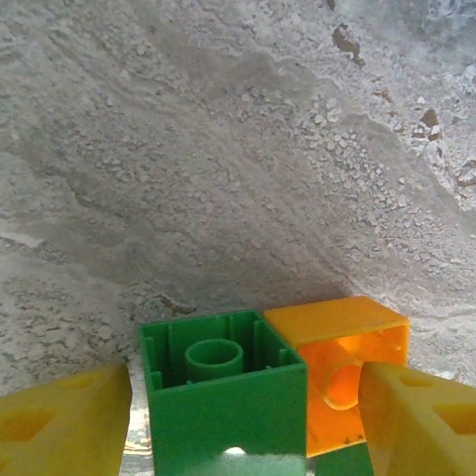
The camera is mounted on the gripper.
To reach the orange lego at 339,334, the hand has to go right.
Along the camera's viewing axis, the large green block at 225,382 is 2.9 in out.
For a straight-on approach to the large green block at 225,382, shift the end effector 0.1 in to the left and 0.6 in up.
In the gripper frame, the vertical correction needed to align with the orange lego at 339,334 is 0.5 in up.
